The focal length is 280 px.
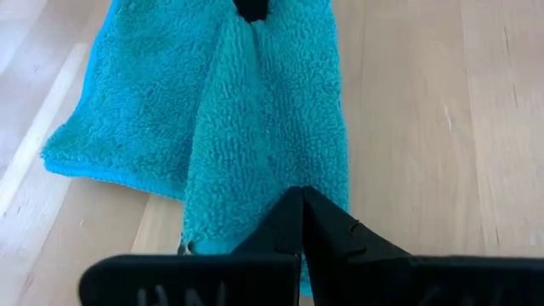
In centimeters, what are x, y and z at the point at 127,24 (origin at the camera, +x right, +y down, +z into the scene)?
(-8.1, -7.2, 15.0)

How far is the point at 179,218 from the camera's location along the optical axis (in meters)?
0.117

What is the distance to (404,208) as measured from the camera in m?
0.103

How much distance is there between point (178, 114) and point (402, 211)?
0.343 feet

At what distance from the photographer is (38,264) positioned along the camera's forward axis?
121 millimetres

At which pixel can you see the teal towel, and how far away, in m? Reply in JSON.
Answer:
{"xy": [280, 184], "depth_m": 0.109}

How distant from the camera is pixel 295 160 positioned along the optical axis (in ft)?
0.364

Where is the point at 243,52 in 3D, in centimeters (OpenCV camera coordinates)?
(-1.4, -4.7, 12.4)

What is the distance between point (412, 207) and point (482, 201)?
2.4cm

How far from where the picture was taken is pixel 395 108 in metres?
0.119

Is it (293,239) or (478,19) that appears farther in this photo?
(478,19)

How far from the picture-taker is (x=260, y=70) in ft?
0.415

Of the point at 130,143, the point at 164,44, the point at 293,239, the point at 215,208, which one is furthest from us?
the point at 164,44

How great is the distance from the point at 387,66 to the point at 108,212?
144mm

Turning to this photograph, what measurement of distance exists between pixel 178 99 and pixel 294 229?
0.302ft

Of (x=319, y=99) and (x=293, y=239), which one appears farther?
(x=319, y=99)

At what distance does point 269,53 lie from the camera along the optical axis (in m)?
0.129

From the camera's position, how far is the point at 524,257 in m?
0.091
